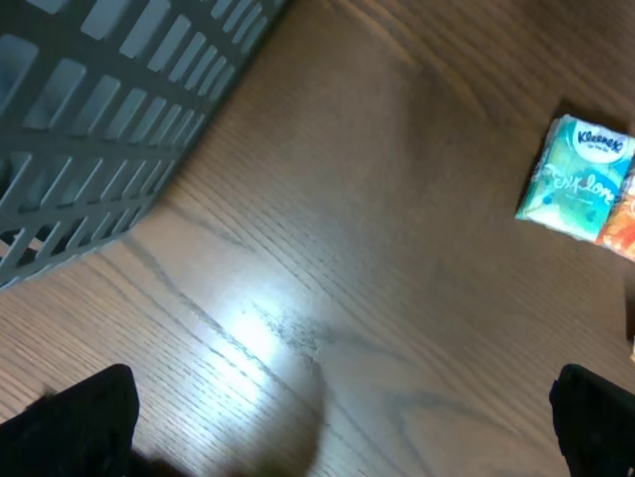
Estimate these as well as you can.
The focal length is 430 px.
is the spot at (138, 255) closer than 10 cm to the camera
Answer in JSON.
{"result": false}
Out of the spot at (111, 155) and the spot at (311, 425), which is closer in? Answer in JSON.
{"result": "spot at (111, 155)"}
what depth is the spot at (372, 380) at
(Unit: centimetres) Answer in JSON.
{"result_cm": 33.6}
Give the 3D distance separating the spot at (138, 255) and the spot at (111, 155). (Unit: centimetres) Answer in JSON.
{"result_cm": 13.9}
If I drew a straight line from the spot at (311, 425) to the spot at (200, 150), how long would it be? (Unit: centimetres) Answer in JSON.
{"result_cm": 23.2}
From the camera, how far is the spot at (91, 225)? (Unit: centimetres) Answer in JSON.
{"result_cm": 25.2}
